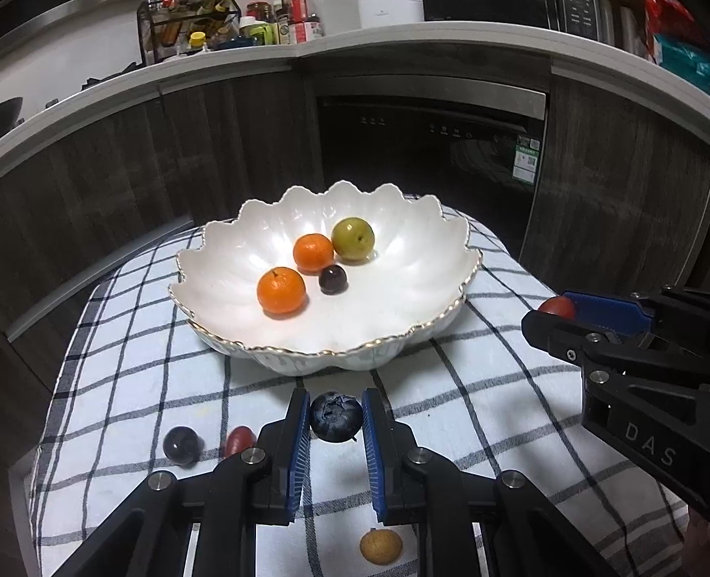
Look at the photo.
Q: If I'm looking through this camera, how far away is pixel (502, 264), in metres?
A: 0.342
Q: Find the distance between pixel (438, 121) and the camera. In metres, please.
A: 0.547
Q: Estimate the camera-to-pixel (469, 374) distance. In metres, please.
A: 0.228
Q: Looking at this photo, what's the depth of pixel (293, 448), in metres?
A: 0.075
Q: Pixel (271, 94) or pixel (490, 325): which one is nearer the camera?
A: pixel (490, 325)
